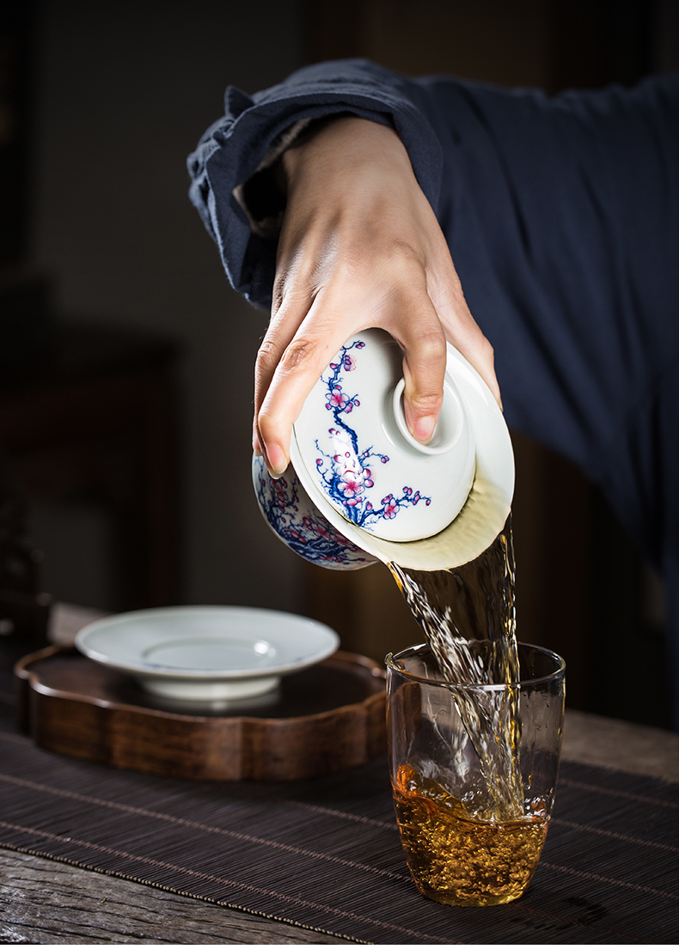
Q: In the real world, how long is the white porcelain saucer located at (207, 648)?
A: Estimated 4.9 inches.
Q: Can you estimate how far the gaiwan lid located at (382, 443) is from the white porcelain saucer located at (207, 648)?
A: Estimated: 8.1 inches.
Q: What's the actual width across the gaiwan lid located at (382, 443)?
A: Looks like 3.1 inches.
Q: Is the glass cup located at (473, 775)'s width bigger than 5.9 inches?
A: No
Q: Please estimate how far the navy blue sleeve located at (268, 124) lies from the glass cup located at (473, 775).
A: My estimate is 11.1 inches.
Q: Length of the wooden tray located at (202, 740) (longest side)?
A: Probably 6.4 inches.
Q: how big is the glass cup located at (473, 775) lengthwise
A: It comes to about 3.9 inches.
